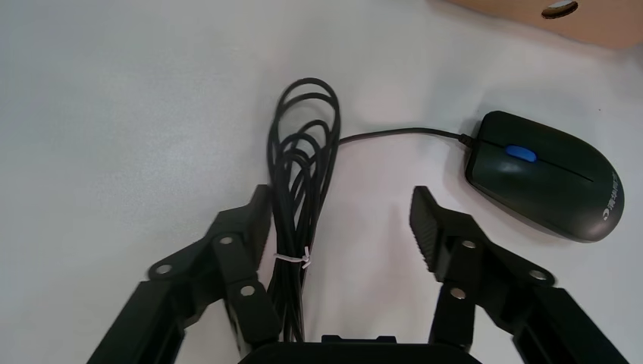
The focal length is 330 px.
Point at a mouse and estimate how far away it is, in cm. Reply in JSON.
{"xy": [546, 174], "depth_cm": 19.0}
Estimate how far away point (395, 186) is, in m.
0.20
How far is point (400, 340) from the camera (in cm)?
18.7
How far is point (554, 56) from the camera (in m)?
0.23
